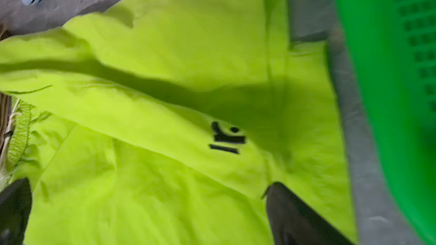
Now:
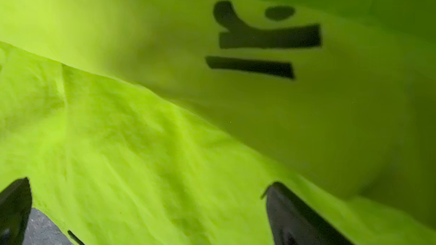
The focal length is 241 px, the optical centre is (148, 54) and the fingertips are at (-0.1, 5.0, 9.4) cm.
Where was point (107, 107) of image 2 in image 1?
[144, 171]
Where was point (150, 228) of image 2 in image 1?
out of view
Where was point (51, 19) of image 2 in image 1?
[126, 116]
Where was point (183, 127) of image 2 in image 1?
[192, 186]
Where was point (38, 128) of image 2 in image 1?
[89, 185]
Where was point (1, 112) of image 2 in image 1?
[59, 172]
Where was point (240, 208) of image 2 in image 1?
[226, 239]
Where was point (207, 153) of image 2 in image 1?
[208, 201]
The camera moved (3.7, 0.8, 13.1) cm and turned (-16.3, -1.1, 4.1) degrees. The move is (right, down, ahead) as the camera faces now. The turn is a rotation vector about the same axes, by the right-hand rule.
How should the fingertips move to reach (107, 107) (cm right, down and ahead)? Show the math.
Match in image 1: (144, 171)
Lens distortion: small
With the camera's turn undone = (144, 171) rotated by (16.3, 1.1, -4.1) degrees = (154, 95)
Disparity in x = 154 - 107 = 47 px
Pixels from centre = 154 - 148 = 6 px
Depth = (focal length × move right - pixels from centre × move ahead) / disparity = (241 × 3.7 - 6 × 13.1) / 47 = (891.7 - 78.6) / 47 = 813.1 / 47 = 17.3 cm
Right of the camera ≈ -2.9 cm
Down from the camera ≈ 3.6 cm
From the fingertips = (right, down, depth) - fingertips = (-2.9, 3.6, 17.3) - (-0.1, 5.0, 9.4) = (-2.8, -1.4, 7.9) cm
Would closing now pinch that exact spot? no
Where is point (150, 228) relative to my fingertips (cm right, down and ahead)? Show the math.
Match in image 1: out of view, so can't triangulate
Estimated depth ≈ 17.3 cm
Right of the camera ≈ 0.2 cm
Down from the camera ≈ 11.7 cm
From the fingertips = (right, down, depth) - fingertips = (0.2, 11.7, 17.3) - (-0.1, 5.0, 9.4) = (0.3, 6.7, 7.9) cm
Would closing now pinch that exact spot? no
